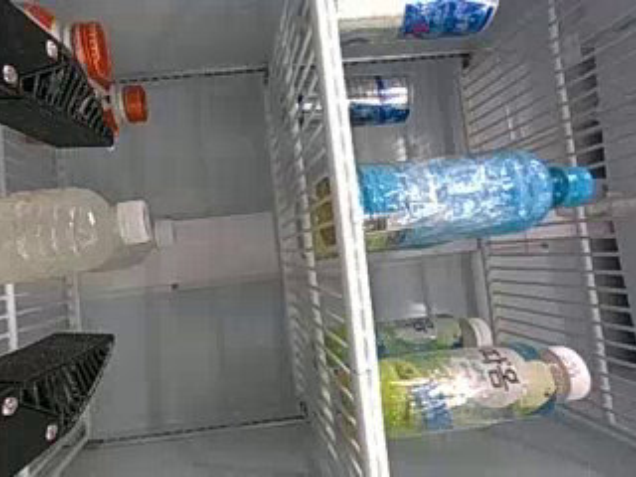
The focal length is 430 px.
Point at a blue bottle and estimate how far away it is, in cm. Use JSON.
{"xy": [440, 201], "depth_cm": 30.2}
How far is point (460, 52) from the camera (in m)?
0.584
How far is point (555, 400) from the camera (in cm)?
30.7
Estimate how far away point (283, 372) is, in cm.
58.9
